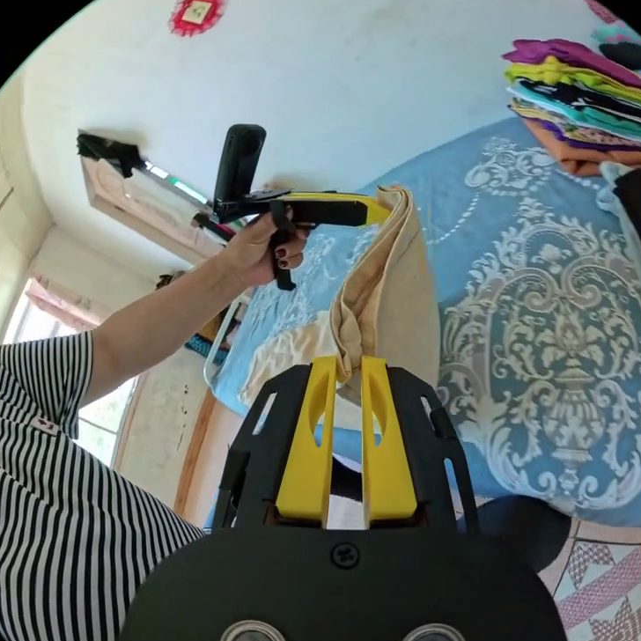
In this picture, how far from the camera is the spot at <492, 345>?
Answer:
Close to 0.279 metres.
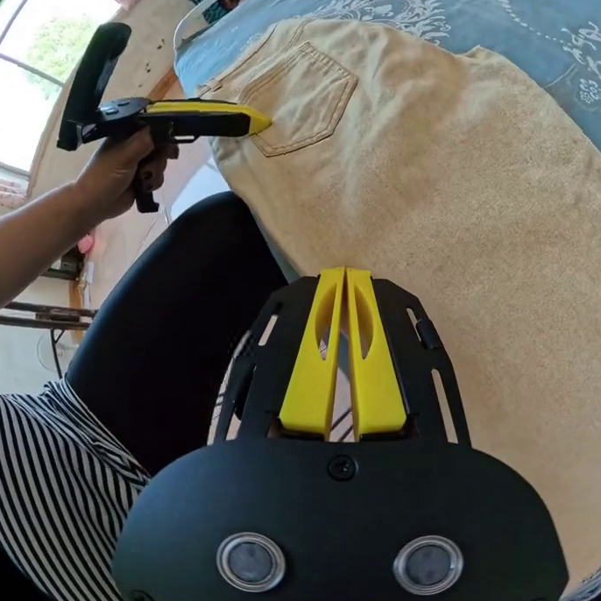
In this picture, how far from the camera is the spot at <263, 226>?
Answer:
Close to 0.210 metres.
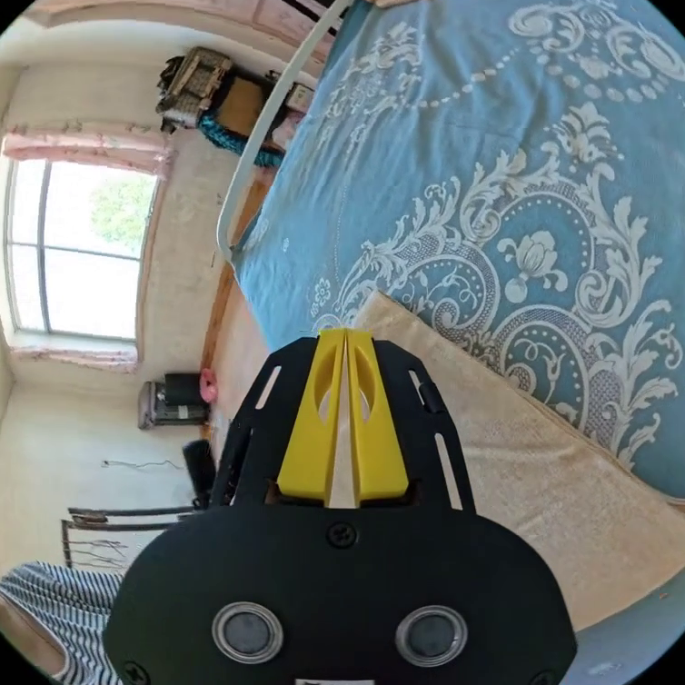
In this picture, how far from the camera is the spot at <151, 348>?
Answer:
Close to 2.635 metres.
